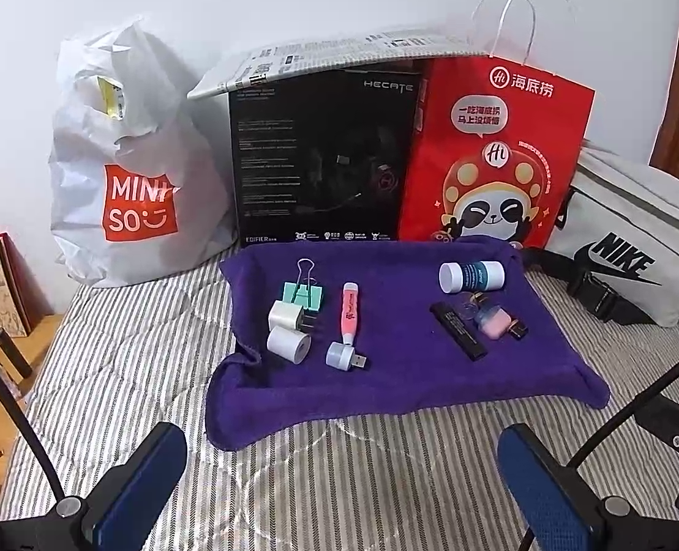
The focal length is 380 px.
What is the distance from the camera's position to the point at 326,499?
247 millimetres

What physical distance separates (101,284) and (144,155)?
20.6 cm

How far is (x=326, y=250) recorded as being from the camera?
44.2 cm

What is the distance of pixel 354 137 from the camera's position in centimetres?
41.1

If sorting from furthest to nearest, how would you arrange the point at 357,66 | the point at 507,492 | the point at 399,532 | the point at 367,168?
the point at 367,168
the point at 357,66
the point at 507,492
the point at 399,532

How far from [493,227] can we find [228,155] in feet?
1.171

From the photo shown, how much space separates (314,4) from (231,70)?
15.9 cm

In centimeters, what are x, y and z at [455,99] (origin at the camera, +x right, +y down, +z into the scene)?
(12.8, -20.0, 37.4)

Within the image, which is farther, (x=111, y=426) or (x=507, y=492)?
(x=111, y=426)

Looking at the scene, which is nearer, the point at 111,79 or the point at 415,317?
the point at 111,79

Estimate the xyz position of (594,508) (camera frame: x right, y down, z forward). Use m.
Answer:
(0.058, 0.050, 0.057)

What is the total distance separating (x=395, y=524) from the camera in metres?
0.231

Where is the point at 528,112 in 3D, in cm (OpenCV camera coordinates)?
(22.6, -20.5, 38.5)

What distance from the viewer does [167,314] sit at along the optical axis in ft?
1.289

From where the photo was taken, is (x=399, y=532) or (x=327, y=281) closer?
(x=399, y=532)

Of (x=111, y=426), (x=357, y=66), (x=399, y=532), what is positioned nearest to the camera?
(x=399, y=532)

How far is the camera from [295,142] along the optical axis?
0.409m

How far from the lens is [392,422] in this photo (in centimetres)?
30.2

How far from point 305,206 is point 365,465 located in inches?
12.22

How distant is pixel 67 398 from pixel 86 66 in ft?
1.027

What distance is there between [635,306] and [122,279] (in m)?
0.688

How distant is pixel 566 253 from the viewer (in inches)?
19.20

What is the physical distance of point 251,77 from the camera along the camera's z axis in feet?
0.954
